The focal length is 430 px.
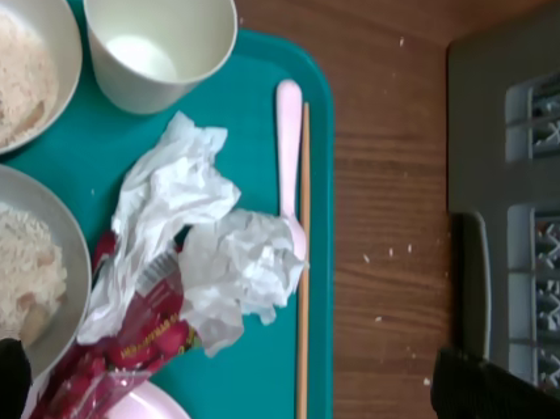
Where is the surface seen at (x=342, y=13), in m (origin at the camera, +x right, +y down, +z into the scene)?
(0.052, -0.166, 0.369)

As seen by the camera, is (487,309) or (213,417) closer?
(213,417)

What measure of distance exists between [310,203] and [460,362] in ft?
0.786

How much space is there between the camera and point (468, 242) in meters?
0.388

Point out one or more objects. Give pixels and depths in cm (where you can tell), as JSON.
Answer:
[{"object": "white fork", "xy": [290, 145], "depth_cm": 32.0}, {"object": "small white cup", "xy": [160, 34], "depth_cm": 26.7}, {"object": "crinkled red wrapper", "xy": [133, 355], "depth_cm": 20.8}, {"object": "thin wooden stick", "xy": [306, 263]}]

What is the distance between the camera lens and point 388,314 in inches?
14.16

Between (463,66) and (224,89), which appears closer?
(224,89)

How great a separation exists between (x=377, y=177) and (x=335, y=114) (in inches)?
2.50

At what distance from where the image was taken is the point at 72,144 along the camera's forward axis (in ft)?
0.838

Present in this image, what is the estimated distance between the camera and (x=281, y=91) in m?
0.316

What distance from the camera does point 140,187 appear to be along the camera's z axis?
0.780 feet

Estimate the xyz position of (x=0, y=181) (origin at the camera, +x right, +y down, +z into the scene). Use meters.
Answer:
(-0.145, -0.015, 0.206)

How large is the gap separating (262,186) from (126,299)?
13.5 centimetres

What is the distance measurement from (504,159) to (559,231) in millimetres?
69

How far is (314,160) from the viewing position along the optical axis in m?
0.329

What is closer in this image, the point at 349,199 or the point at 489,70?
the point at 349,199

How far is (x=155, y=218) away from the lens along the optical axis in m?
0.226

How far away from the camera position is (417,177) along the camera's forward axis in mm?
388
